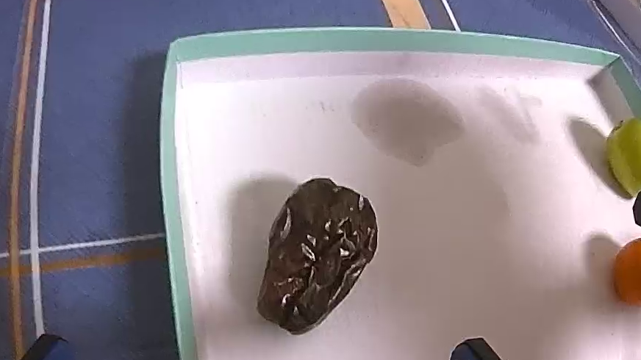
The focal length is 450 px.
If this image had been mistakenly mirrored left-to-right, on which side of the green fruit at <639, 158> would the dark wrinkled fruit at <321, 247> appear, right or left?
Right.

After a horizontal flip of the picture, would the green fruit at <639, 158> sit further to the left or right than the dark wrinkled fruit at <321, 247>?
Left.

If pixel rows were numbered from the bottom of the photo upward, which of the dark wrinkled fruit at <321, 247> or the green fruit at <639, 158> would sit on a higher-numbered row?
The green fruit.

